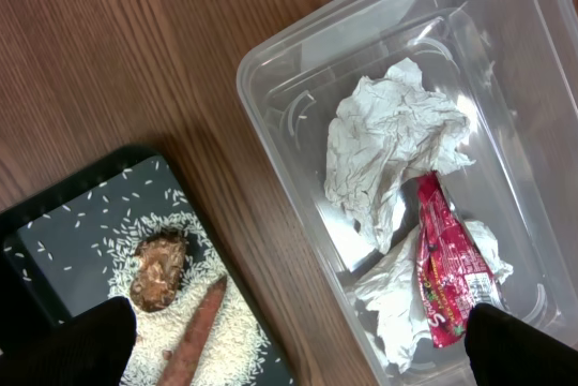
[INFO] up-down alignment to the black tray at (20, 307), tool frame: 14.5 cm down.
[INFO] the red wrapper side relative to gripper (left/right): Right.
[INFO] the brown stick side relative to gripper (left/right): Left.
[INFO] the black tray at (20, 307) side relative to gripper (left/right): Left.
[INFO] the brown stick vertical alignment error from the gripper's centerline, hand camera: 18.5 cm down.
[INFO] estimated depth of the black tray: 29.6 cm.
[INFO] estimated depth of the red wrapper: 27.3 cm.
